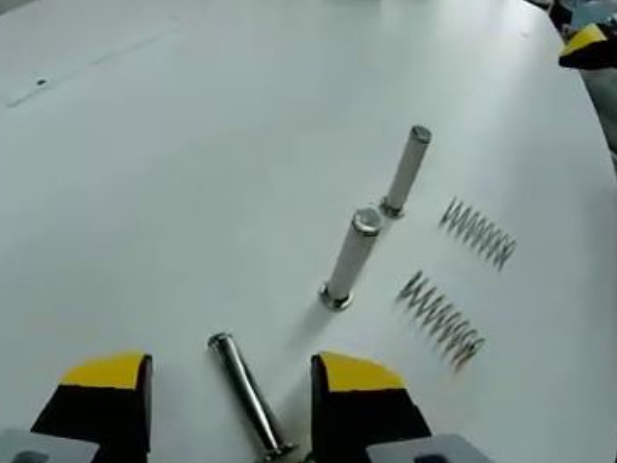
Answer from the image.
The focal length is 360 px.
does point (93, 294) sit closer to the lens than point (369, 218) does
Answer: Nope
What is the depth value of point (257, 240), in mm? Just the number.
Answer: 193
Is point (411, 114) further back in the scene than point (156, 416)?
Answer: Yep
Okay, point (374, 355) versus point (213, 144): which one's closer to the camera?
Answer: point (374, 355)
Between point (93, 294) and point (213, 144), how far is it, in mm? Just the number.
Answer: 135
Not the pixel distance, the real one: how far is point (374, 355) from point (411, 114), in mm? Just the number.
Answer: 221
